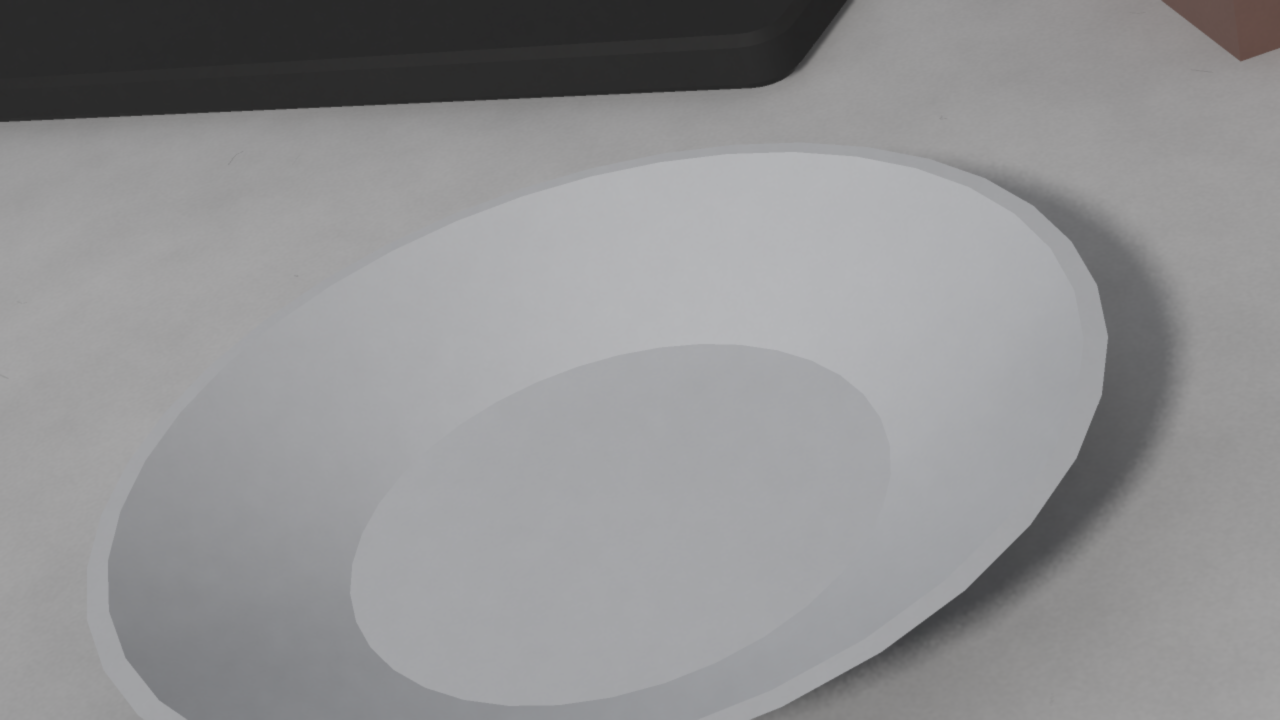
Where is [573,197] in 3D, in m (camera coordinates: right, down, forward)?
(-0.011, -0.027, 0.318)

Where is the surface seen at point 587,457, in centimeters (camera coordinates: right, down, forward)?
(-0.8, 1.4, 28.3)

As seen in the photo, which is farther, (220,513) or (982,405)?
(220,513)

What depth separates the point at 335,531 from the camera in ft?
0.924

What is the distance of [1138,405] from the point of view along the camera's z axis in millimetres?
264

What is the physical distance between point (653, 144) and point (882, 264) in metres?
0.096

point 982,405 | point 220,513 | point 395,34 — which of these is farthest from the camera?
point 395,34

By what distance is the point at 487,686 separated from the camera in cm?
24.6

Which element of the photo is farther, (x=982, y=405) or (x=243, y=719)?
(x=982, y=405)

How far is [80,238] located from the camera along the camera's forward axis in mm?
412

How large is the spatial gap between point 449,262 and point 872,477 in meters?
0.089

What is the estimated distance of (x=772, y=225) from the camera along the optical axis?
303 mm

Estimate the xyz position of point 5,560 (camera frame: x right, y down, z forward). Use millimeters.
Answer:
(-103, 33, 312)

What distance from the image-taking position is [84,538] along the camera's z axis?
0.310 meters

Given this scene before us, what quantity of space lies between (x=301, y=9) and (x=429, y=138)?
0.074 meters

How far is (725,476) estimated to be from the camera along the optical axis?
10.62 inches

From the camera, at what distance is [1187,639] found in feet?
0.738

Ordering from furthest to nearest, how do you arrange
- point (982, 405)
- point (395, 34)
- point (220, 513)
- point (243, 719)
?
point (395, 34) > point (220, 513) > point (982, 405) > point (243, 719)

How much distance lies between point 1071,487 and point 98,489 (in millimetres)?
163

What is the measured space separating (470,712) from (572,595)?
0.081ft

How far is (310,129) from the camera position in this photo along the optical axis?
42.7cm

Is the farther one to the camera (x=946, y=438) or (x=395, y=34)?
(x=395, y=34)

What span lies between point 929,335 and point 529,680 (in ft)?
0.251
